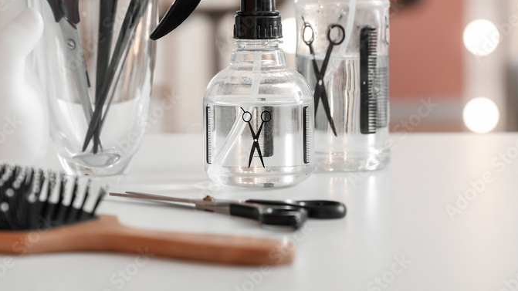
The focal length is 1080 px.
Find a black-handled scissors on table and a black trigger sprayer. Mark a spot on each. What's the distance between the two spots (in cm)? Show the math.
Black-handled scissors on table: pixel (235, 208), depth ≈ 62.0 cm
Black trigger sprayer: pixel (253, 72), depth ≈ 68.0 cm
Difference in the image plane ≈ 7.8 cm
Depth difference = 68.0 − 62.0 = 6.0 cm
Distance = √(difference in the image plane² + depth difference²) = √(7.8² + 6.0²) = 9.8 cm
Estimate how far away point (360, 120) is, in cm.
73.1
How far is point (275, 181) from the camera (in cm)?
68.0
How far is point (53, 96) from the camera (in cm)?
70.2
